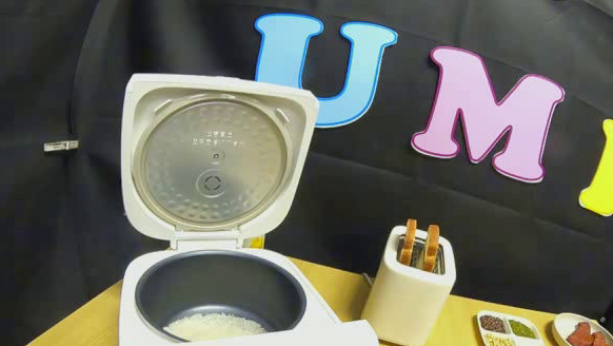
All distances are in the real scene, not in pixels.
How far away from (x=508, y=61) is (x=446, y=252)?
53.6 cm

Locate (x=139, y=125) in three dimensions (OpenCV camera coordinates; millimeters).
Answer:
(-199, -74, 371)

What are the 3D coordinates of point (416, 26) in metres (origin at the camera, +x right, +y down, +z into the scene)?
(0.253, -0.404, 0.704)

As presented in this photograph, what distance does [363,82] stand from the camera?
0.756 meters

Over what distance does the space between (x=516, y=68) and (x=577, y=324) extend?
2.365ft

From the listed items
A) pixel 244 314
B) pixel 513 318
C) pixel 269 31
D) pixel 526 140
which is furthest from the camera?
pixel 269 31

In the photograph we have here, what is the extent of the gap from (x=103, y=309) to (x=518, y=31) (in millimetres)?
1105

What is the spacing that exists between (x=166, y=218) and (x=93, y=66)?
2.292ft

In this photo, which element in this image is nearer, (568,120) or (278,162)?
(278,162)

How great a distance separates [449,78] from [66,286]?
123.8 centimetres

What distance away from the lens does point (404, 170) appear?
0.769 meters

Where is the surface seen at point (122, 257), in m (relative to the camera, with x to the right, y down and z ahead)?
(-0.572, 0.274, 0.901)

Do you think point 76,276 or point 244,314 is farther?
point 76,276

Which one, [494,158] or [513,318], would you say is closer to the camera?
[513,318]

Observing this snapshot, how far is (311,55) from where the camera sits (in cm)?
76.9

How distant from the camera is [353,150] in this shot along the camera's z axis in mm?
786

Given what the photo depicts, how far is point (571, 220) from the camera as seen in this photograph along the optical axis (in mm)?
682

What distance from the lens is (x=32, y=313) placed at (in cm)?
65.4

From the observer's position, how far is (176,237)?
1.465 feet

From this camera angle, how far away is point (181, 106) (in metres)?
0.380

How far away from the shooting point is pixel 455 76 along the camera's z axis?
704 mm

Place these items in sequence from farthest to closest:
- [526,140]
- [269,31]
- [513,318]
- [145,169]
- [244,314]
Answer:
1. [269,31]
2. [526,140]
3. [513,318]
4. [244,314]
5. [145,169]

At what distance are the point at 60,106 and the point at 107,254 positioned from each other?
0.529 metres
